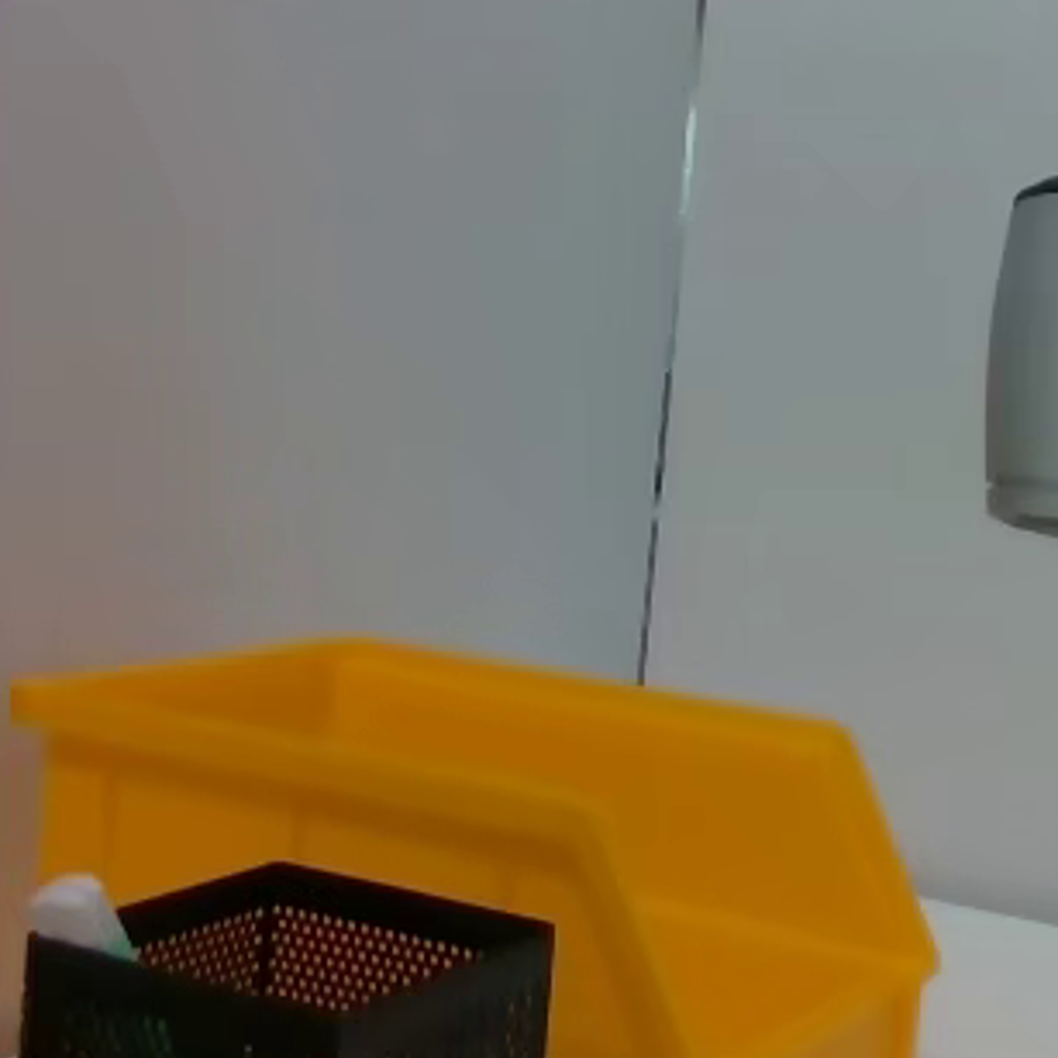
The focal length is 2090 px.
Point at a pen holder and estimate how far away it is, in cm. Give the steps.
Position in the image: (318, 1045)
Opposite edges: (22, 1040), (546, 1040)
Span in the image = 546 - 22 = 524 px
Actual span ≈ 9.6 cm
Depth = focal length × actual span / span in the image = 2090 × 9.6 / 524 = 38.3 cm
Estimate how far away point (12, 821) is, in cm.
62.3
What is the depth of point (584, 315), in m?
0.878
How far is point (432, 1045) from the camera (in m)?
0.378
